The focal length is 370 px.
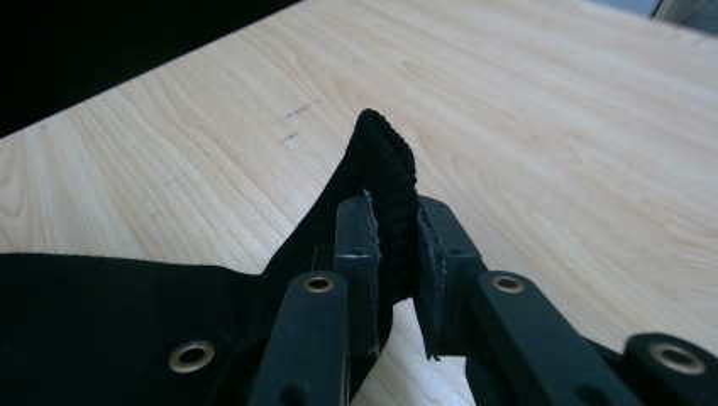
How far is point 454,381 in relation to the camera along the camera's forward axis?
15.5 centimetres

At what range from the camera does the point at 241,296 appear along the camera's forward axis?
0.180 metres

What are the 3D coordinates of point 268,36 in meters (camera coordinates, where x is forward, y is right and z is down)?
(0.345, -0.084, -0.158)

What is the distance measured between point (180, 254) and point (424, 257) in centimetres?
16.6

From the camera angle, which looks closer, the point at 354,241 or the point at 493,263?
the point at 354,241

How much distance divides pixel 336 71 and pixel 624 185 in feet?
0.707

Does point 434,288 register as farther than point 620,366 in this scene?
Yes

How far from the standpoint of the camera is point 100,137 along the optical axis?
0.276m

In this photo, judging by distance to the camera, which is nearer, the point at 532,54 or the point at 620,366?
the point at 620,366

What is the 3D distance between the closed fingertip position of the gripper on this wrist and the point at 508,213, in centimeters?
11.7

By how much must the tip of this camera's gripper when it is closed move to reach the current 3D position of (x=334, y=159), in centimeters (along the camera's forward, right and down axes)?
(12.8, -2.4, -3.7)

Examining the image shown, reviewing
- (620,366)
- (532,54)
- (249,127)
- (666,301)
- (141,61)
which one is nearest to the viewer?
(620,366)

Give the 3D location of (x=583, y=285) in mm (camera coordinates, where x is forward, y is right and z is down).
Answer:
(174, 108, 39)

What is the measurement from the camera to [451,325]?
3.12 inches

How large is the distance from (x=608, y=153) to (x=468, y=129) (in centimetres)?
8.5

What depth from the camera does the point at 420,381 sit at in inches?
6.14

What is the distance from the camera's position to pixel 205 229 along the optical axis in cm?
21.6

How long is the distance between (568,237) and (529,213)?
0.022 meters

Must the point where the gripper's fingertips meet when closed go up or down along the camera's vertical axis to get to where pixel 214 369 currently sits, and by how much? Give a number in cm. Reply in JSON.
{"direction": "down", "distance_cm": 1.6}

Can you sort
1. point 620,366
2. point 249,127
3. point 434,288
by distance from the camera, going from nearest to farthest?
1. point 620,366
2. point 434,288
3. point 249,127

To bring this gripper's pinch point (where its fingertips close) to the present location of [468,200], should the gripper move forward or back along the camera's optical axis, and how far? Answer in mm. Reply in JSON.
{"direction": "forward", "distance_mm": 98}

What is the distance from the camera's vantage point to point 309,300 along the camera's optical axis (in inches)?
2.60

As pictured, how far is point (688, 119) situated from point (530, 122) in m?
0.097

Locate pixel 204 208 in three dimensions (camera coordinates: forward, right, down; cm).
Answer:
(22.5, -9.4, 0.3)

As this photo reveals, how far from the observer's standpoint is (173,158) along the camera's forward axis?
25.5 cm

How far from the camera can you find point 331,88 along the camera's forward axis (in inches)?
11.27

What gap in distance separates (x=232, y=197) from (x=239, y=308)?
7.9 cm
